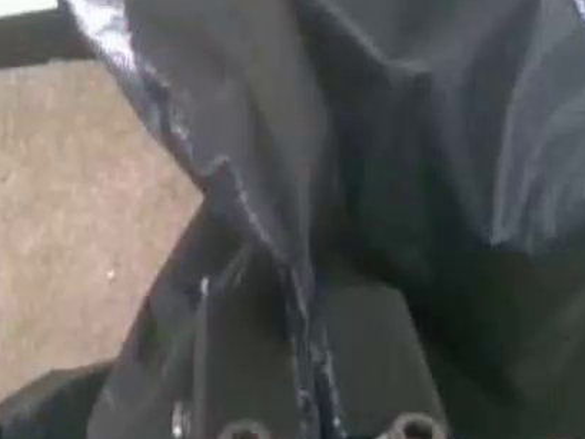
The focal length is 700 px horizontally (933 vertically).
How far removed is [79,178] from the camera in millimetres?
652

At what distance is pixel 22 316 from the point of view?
2.019 feet

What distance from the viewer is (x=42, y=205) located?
2.151 feet

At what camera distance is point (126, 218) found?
616 mm

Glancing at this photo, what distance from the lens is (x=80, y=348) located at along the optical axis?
582mm

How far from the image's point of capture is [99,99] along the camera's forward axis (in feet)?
2.225

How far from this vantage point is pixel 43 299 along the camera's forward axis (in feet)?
2.016

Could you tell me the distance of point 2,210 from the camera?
2.187ft

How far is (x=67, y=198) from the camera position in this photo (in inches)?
25.54
